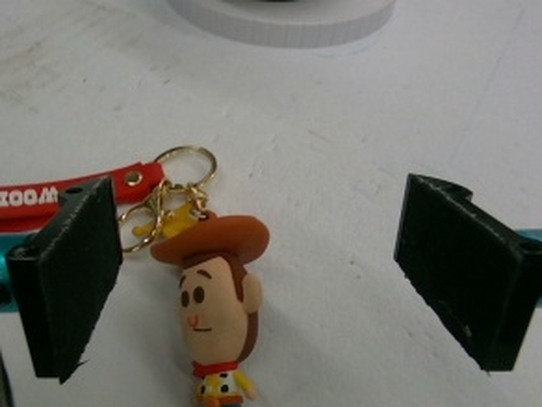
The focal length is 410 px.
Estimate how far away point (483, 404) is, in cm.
12.7
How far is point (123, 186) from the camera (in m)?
0.17
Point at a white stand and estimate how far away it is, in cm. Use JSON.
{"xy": [301, 23], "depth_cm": 23.9}
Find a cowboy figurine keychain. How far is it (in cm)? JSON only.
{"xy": [214, 244], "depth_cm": 13.0}
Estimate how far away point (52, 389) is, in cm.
12.5
